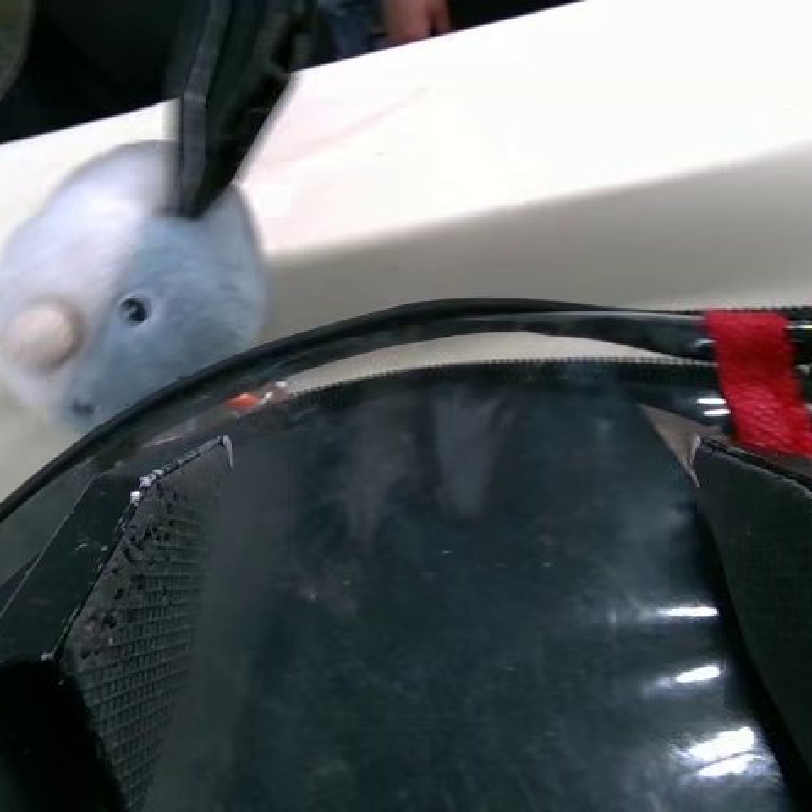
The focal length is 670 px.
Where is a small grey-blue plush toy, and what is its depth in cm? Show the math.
Position in the image: (131, 286)
Opposite edges: (109, 154), (266, 283)
Size in the image = √((266 - 109)² + (283 - 154)²) = 203 px
Actual size ≈ 4.7 cm
Depth = focal length · actual size / size in the image = 670 · 4.7 / 203 = 15.5 cm
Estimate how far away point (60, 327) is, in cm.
15.5
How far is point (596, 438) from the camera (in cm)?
12.0
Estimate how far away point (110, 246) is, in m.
0.150
